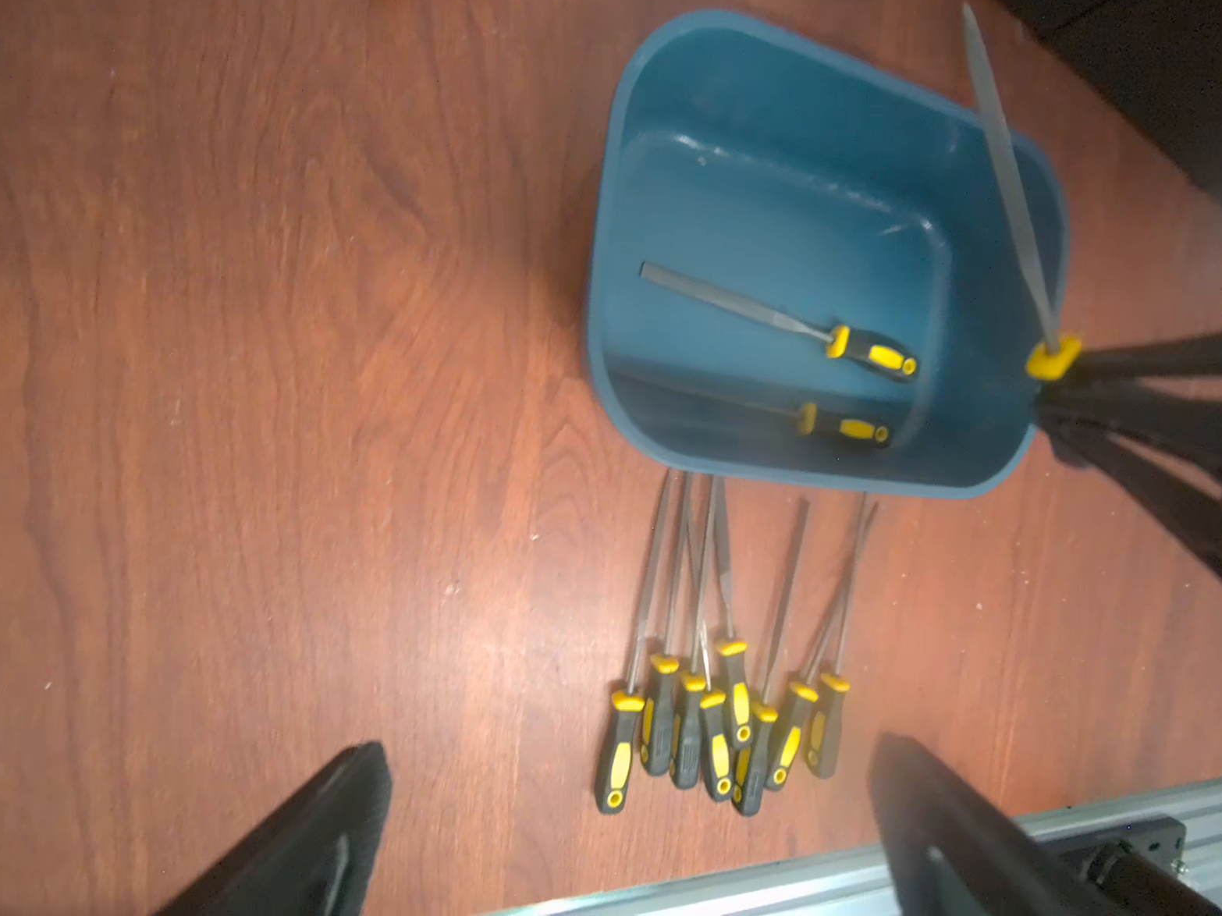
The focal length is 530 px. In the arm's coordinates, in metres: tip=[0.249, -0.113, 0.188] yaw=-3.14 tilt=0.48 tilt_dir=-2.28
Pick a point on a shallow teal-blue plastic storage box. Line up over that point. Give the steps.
Shallow teal-blue plastic storage box: pixel (798, 179)
Spot straight below the gripper: (521, 523)
Gap right in the picture ≈ 0.154 m
Gap up in the picture ≈ 0.170 m
Picture right, in the arm's axes = (cos(yaw), sin(yaw)) = (cos(-3.14), sin(-3.14)) = (-1.000, -0.002)
Picture up, in the arm's axes = (-sin(yaw), cos(yaw)) = (0.002, -1.000)
Move = gap right × picture right + gap up × picture up = 0.154 × (-1.000, -0.002) + 0.170 × (0.002, -1.000) = (-0.154, -0.170) m
Target = tip + move = (0.249, -0.113) + (-0.154, -0.170) = (0.095, -0.283) m
Distance to move = √((-0.154)² + (-0.170)²) = 0.229 m
Lined up before the move (within 0.02 m)? 0.229 ≥ 0.02, so no
